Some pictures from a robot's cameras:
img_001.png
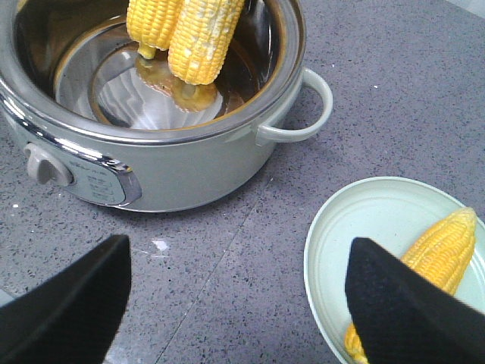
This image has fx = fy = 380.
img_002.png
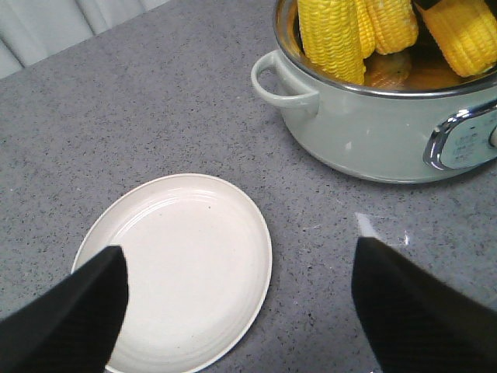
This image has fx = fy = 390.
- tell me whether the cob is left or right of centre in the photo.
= right
